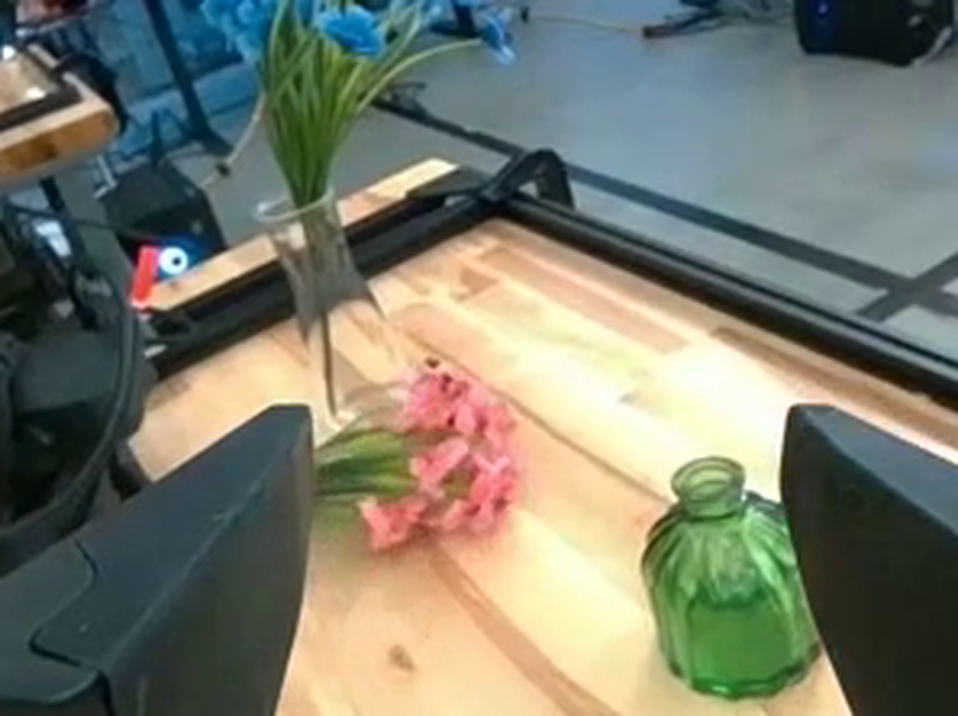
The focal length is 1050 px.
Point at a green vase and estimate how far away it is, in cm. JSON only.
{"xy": [743, 646], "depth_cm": 37.0}
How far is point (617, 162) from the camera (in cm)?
312.7
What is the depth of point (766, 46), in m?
3.723
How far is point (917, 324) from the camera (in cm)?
203.9
